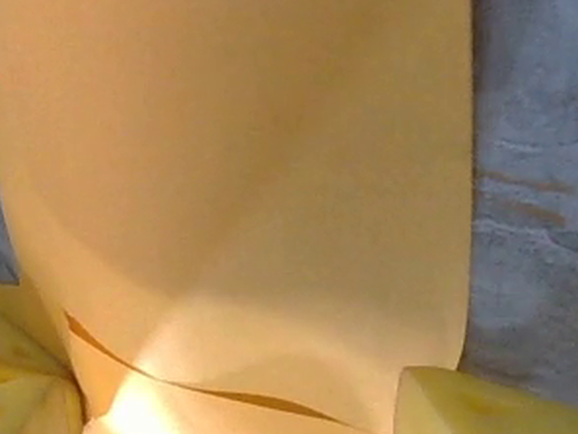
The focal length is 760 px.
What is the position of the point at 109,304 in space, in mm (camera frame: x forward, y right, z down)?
(127, -30, 14)

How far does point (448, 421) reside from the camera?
0.080 m

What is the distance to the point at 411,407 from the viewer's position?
9.0 centimetres

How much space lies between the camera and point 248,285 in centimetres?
11.1

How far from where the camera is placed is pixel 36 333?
6.17 inches

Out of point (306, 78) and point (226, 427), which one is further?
point (226, 427)

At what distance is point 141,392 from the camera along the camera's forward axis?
0.131 meters

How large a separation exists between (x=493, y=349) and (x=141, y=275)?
5.4 cm

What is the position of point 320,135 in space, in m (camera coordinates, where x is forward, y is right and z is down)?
(0.097, 0.004, -0.010)

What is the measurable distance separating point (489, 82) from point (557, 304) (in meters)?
0.026

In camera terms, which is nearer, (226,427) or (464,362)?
(464,362)

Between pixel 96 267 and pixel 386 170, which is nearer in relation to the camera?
pixel 386 170

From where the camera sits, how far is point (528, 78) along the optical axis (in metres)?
0.082

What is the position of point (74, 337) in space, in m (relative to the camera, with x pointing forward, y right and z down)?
(0.139, -0.039, 0.022)

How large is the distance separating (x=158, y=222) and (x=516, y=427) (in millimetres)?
58

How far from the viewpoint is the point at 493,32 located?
83mm

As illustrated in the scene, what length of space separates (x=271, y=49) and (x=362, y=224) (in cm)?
2.5

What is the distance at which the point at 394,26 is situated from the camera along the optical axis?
0.087m

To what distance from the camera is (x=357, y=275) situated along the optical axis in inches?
4.01

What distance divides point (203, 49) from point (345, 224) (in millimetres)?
29
